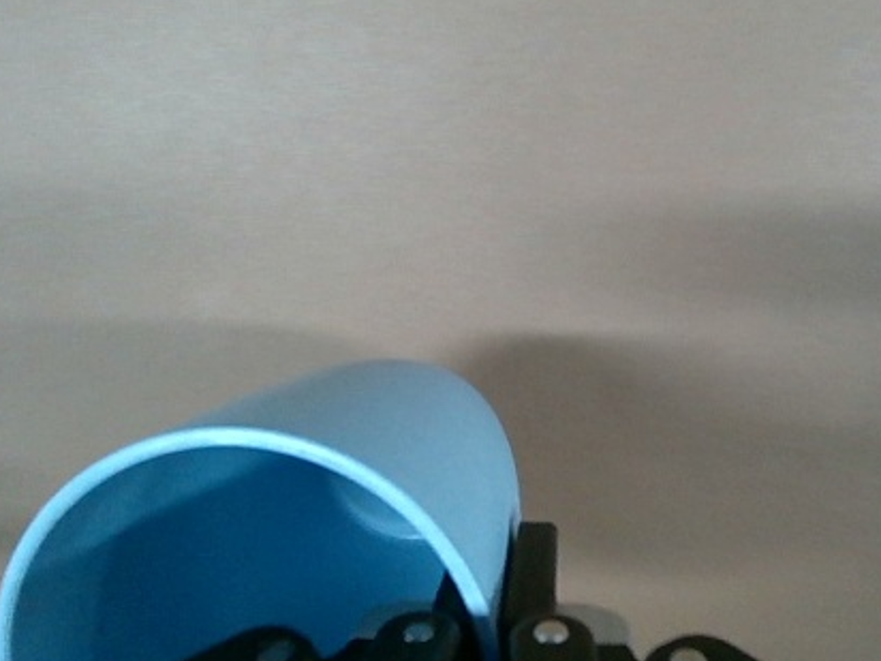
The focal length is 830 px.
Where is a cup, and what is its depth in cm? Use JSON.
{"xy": [272, 552], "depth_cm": 18.5}
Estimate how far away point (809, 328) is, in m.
0.266
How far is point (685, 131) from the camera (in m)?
0.258
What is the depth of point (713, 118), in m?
0.257
